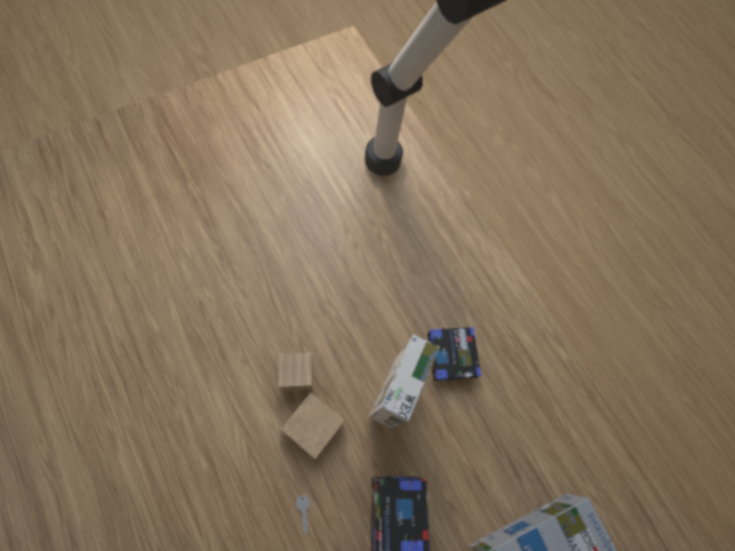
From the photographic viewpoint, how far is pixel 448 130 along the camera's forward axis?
6.021 ft

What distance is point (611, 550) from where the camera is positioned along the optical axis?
0.606 metres

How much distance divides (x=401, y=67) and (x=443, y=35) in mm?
101

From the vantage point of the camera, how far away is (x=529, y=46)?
202.0 cm

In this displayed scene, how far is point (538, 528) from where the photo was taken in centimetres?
60.9

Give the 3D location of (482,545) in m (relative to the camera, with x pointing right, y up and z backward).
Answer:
(0.156, -0.366, -0.628)

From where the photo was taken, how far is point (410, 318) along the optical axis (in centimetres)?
76.5

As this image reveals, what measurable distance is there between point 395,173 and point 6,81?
177.2 cm

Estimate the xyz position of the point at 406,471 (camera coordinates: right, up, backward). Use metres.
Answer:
(0.057, -0.289, -0.683)

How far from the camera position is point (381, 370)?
73.2cm

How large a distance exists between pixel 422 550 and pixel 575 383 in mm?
357

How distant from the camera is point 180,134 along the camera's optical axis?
0.856 meters

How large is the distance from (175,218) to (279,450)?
0.423 meters

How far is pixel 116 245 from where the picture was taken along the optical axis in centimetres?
77.2

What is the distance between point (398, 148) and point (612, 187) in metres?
1.306

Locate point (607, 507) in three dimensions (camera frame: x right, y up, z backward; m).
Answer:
(0.354, -0.342, -0.686)

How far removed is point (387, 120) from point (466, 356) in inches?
15.30

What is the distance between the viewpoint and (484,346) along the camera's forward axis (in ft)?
2.484
